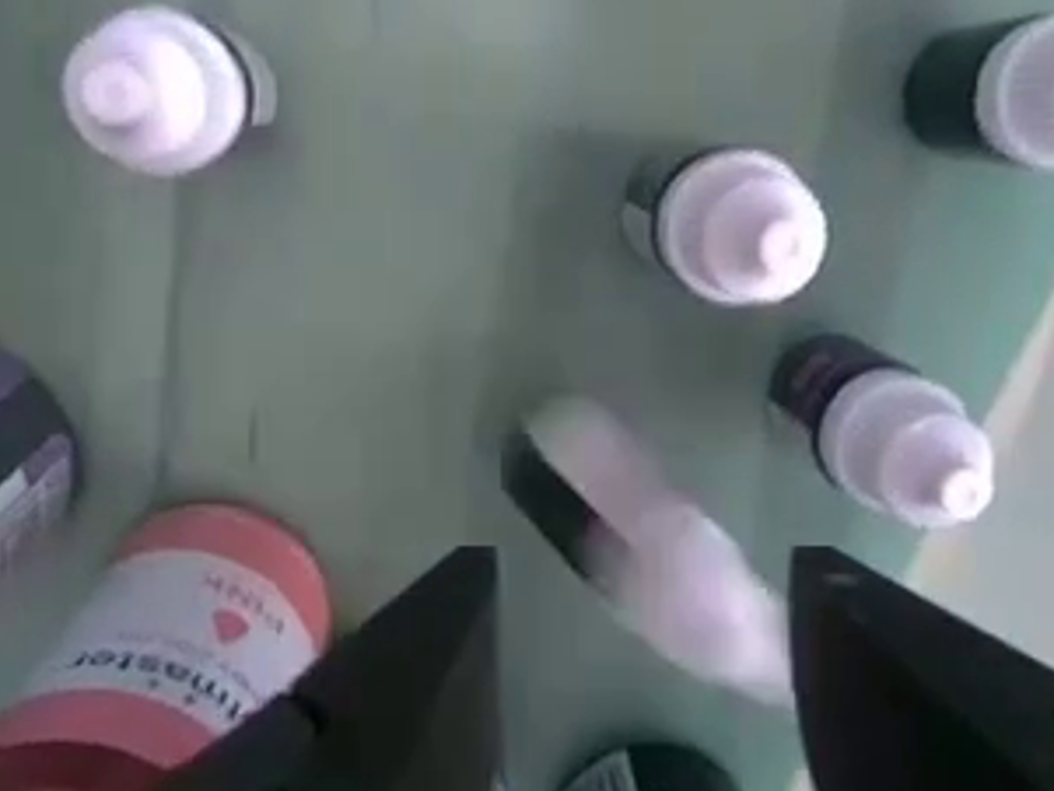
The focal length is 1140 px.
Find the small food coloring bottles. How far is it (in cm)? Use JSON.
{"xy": [740, 222], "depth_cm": 13.0}
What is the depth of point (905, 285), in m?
0.171
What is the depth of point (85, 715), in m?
0.116
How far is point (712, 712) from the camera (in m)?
0.187
